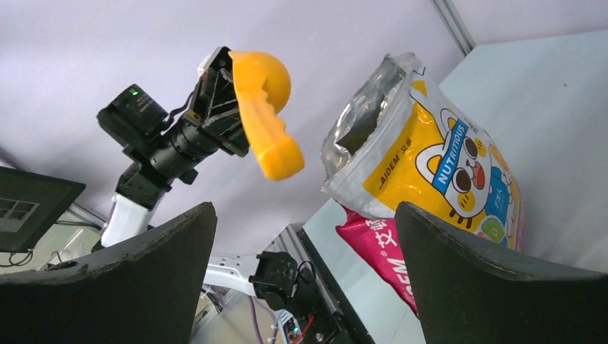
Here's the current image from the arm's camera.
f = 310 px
gripper advance to level with the yellow scoop ... 5 inches
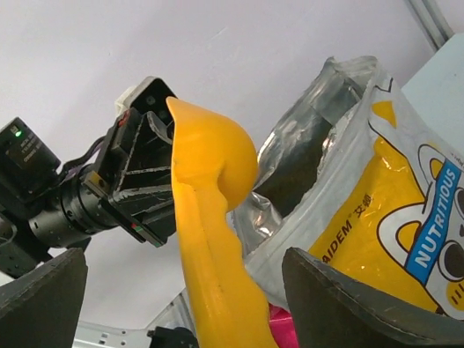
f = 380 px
gripper advance to level with the yellow scoop ... 2 inches
